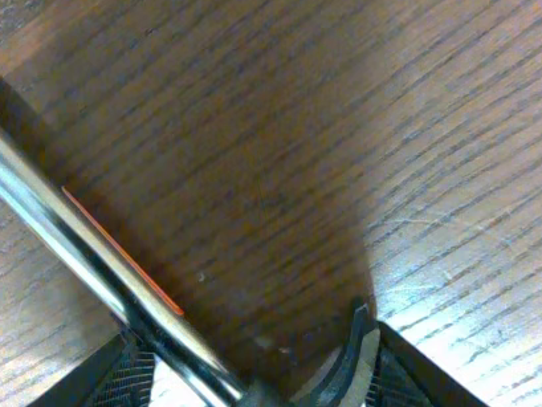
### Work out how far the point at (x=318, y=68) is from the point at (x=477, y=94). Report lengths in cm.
3.2 cm

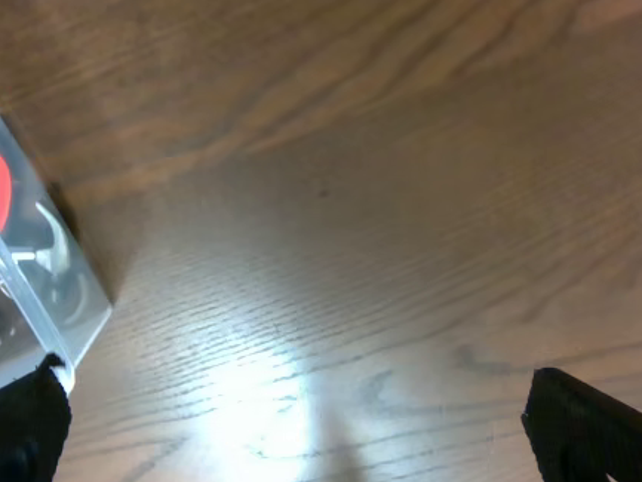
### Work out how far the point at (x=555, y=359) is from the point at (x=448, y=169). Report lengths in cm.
16.4 cm

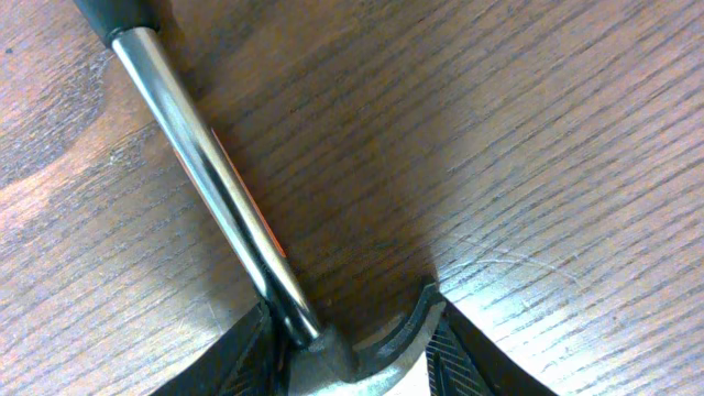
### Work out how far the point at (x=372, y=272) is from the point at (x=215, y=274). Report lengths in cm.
4.2 cm

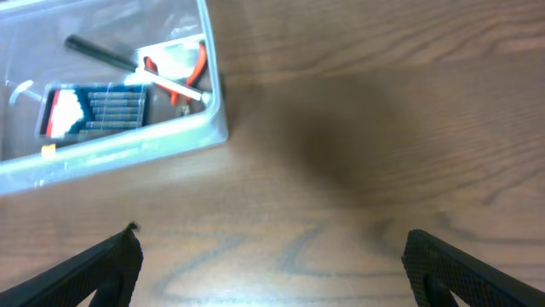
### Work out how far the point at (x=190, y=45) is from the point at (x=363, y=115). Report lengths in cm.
24.8 cm

